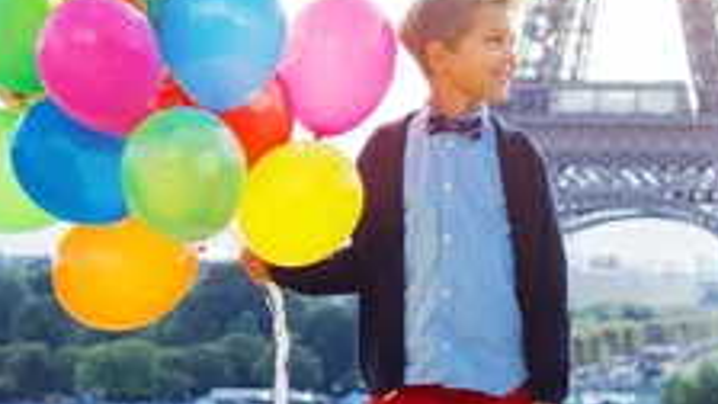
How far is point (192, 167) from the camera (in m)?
5.359
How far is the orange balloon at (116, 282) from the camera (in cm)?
568.0
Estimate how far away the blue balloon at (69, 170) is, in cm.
555.7
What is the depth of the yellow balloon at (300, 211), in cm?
555.5
